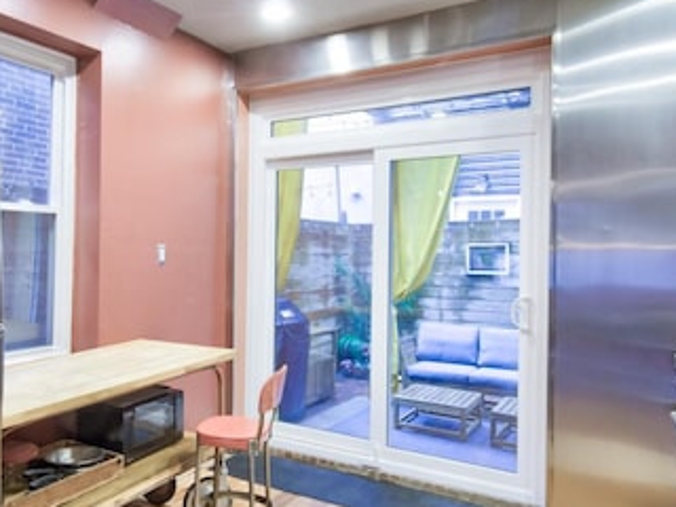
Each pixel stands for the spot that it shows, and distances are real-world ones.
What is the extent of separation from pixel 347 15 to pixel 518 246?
1.68 meters

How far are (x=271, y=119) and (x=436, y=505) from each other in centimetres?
271

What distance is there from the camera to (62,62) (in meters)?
2.76

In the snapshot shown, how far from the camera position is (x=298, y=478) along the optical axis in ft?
11.3

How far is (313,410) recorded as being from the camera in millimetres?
3869

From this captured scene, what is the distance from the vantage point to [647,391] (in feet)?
8.83

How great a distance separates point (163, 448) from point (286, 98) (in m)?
2.43

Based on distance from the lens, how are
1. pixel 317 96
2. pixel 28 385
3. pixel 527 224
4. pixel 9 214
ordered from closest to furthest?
1. pixel 28 385
2. pixel 9 214
3. pixel 527 224
4. pixel 317 96

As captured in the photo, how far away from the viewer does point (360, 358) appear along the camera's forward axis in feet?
12.1

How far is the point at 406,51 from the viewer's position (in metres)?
3.25

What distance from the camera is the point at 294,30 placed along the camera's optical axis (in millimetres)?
3435

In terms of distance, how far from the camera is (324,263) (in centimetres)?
379

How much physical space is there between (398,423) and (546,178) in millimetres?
1746

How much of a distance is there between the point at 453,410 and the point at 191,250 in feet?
6.31

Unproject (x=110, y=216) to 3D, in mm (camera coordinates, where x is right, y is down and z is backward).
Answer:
(-1240, -201, -2847)

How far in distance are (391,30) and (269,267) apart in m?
1.78

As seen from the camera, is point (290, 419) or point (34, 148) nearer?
point (34, 148)

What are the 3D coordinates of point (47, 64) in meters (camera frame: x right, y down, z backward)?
(-1.51, -0.98, -2.69)

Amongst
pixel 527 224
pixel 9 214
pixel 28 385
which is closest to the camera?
pixel 28 385

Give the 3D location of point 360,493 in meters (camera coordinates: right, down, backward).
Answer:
(0.11, 1.42, -3.26)

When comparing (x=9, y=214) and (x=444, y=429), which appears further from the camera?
(x=444, y=429)

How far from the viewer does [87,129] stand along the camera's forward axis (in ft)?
9.20
